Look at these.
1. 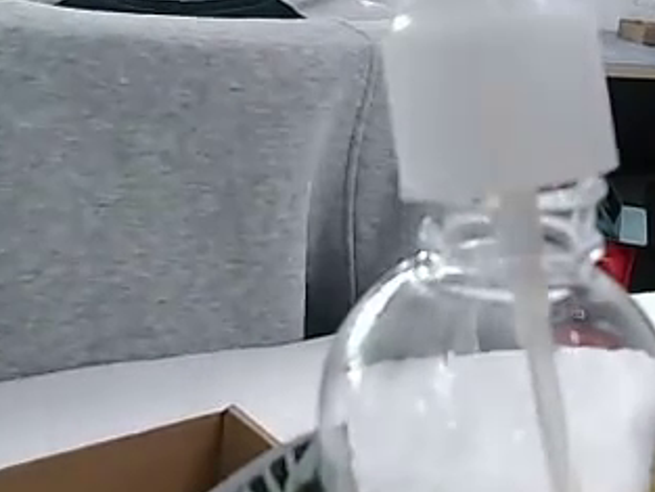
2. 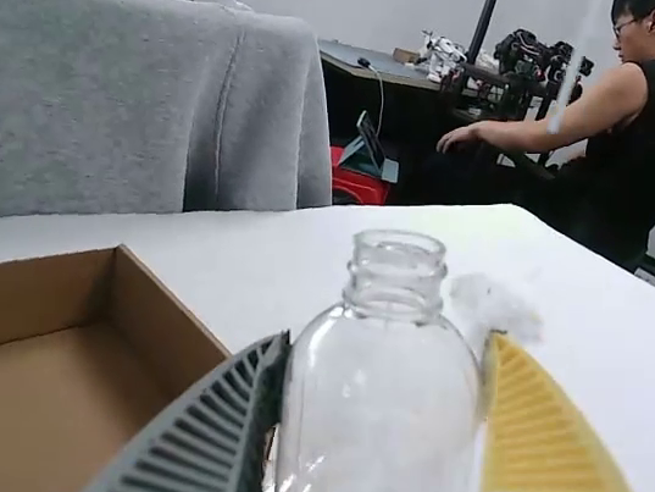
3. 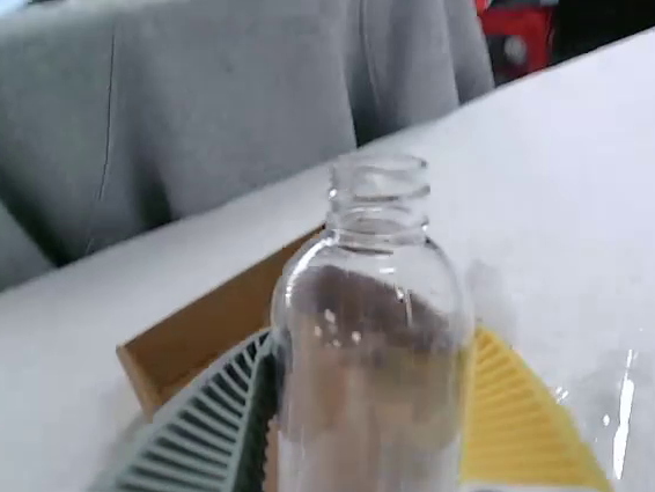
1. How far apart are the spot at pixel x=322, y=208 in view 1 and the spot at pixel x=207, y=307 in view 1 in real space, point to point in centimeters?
8.8
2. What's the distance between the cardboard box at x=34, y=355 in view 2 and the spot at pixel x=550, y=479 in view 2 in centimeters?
29.7
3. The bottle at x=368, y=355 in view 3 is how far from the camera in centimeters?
10.2
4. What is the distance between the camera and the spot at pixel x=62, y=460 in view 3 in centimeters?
30.9
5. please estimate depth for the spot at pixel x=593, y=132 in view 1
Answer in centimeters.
9.4
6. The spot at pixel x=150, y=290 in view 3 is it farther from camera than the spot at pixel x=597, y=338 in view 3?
Yes
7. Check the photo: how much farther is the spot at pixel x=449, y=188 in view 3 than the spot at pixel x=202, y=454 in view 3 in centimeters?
35.6
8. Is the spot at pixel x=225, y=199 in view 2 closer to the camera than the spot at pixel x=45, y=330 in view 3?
No
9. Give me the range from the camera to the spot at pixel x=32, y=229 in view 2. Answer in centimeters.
43.4
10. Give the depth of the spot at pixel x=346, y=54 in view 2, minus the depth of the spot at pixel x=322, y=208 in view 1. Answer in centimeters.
176.6
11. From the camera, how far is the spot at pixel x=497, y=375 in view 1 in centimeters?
9.9
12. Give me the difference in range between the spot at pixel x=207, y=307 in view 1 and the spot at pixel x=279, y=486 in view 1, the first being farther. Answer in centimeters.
39.9
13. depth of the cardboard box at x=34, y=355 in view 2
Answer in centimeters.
30.9
